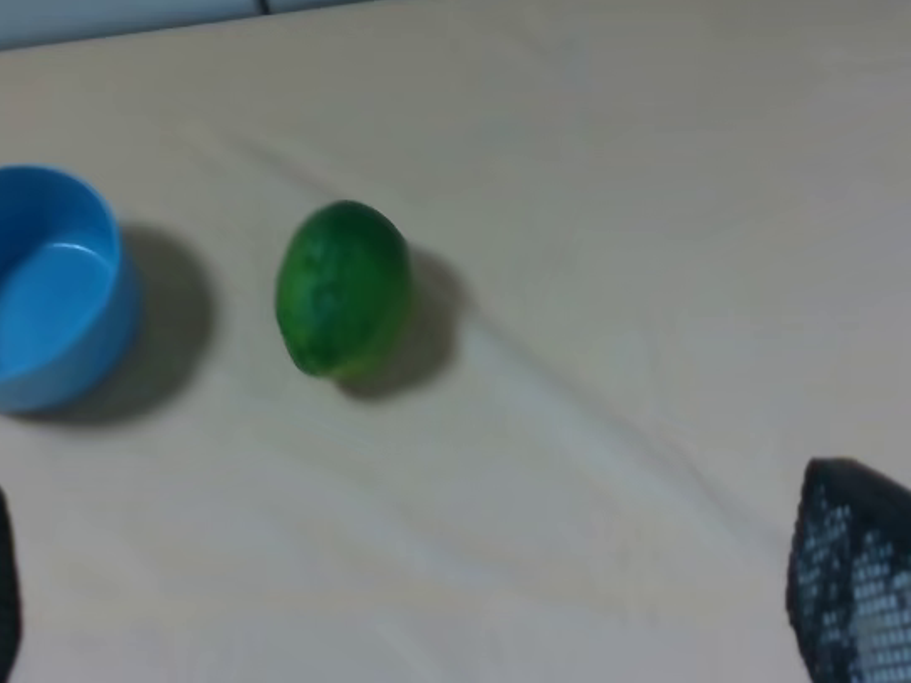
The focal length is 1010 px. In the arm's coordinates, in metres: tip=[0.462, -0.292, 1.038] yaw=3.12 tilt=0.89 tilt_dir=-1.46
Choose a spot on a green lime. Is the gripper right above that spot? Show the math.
Green lime: pixel (343, 289)
Going straight down, the gripper lands: below the image
Error right in the image ≈ -0.059 m
Error up in the image ≈ 0.172 m
Image right, in the arm's axes = (cos(yaw), sin(yaw)) = (cos(3.12), sin(3.12)) = (-1.000, 0.022)
Image up, in the arm's axes = (-sin(yaw), cos(yaw)) = (-0.022, -1.000)
Move = error right × image right + error up × image up = -0.059 × (-1.000, 0.022) + 0.172 × (-0.022, -1.000) = (0.055, -0.173) m
New position = tip + move = (0.462, -0.292) + (0.055, -0.173) = (0.517, -0.465) m
Distance to move = √(0.055² + (-0.173)²) = 0.182 m
Lined up (within 0.02 m)? 0.182 ≥ 0.02, so no
